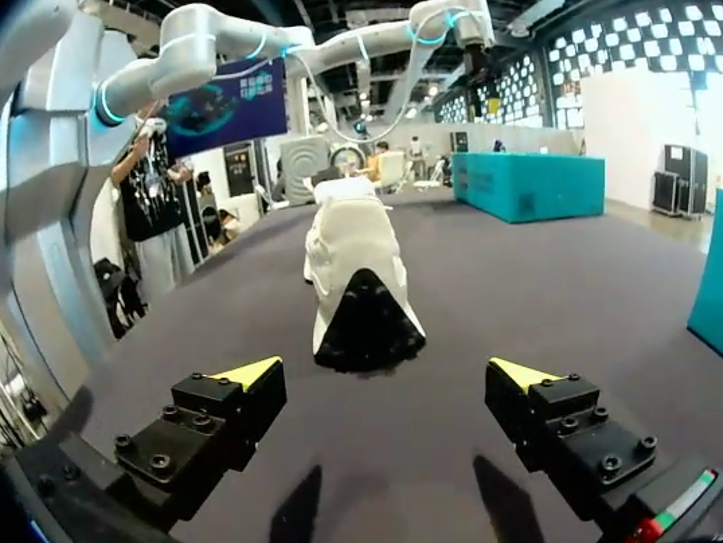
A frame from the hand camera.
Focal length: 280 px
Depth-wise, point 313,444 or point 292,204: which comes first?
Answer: point 313,444
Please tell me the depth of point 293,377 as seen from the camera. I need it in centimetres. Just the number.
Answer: 20.8
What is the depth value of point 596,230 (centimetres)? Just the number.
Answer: 40.6
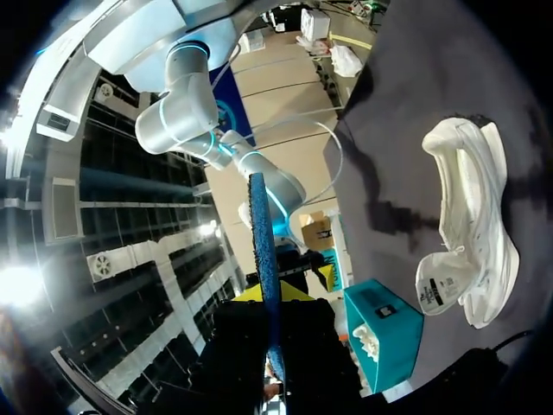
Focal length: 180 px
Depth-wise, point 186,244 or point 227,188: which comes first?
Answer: point 227,188
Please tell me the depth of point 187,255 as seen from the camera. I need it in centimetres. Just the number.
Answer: 615.0
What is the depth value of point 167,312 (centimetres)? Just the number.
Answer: 410.6
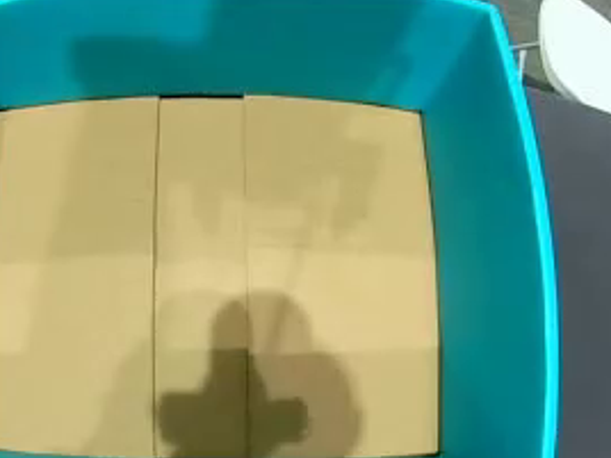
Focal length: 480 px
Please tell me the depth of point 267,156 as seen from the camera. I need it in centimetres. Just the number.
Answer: 36.5
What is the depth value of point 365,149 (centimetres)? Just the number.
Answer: 37.9
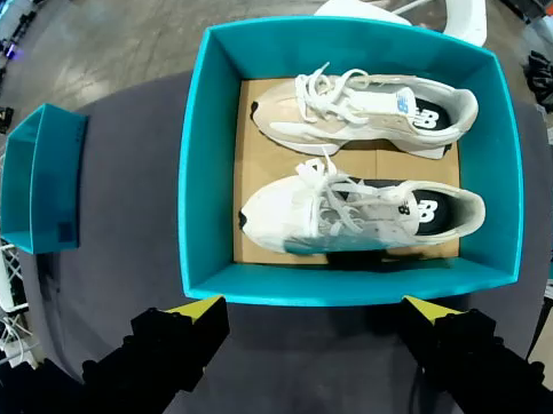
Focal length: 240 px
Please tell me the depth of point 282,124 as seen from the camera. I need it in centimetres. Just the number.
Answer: 27.9
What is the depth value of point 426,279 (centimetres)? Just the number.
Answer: 21.7
